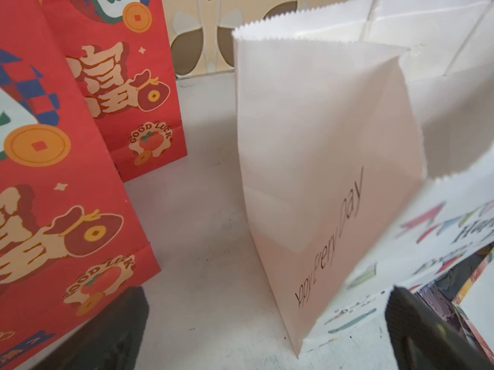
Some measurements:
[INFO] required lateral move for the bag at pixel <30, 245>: Left.
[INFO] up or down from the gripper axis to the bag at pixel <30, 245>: Down.
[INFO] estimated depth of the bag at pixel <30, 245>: 0.16 metres.
